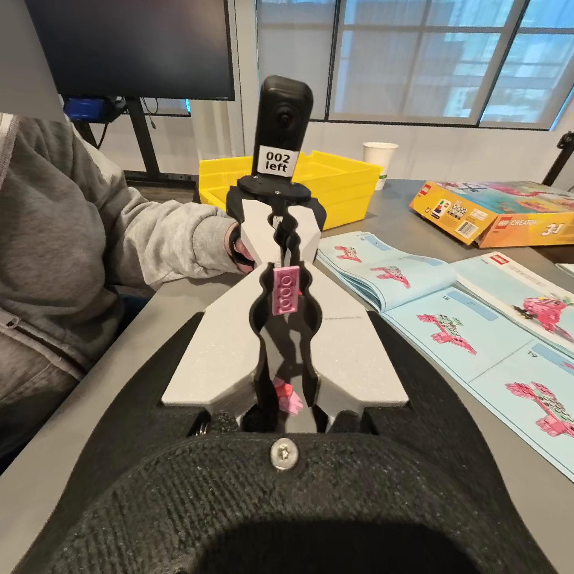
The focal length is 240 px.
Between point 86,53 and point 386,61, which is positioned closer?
point 86,53

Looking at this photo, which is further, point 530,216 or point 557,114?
point 557,114

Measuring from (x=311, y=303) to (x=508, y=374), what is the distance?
238mm

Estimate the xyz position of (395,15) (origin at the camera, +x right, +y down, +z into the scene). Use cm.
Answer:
(95.0, -236.2, 209.9)

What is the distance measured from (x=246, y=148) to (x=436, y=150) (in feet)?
6.742

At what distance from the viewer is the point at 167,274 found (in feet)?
1.089

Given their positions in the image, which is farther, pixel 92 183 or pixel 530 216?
pixel 530 216

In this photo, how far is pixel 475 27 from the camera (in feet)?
6.897

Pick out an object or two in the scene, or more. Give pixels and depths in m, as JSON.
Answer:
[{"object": "orange lego box", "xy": [497, 214], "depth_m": 0.376}, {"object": "paper cup", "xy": [380, 158], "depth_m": 0.621}]

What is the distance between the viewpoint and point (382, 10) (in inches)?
82.20

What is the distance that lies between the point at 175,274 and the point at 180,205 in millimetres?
101

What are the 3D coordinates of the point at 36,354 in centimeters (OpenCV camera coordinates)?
(-20.7, 5.6, 19.9)

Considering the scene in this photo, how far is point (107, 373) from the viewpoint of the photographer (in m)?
0.215

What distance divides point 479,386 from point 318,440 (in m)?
0.234

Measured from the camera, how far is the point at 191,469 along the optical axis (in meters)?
0.048

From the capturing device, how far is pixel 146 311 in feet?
0.912

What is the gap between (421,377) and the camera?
70 millimetres

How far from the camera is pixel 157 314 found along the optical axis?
0.904ft
